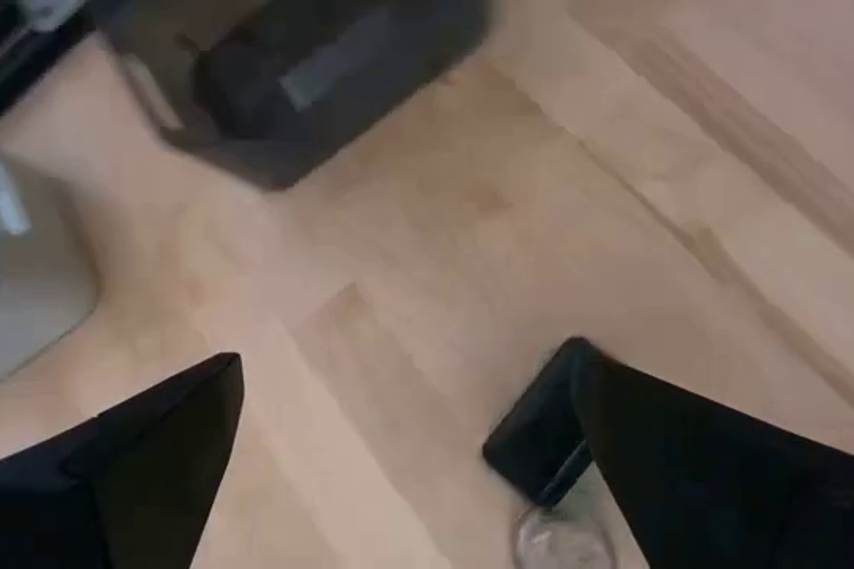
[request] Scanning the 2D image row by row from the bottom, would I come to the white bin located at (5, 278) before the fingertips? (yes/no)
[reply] no
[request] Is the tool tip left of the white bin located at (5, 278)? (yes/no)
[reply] no
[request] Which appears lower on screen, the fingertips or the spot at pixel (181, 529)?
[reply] the spot at pixel (181, 529)
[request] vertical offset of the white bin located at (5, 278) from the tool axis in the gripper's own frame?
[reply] down 0.031 metres
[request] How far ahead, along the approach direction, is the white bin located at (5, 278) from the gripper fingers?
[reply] about 0.157 metres
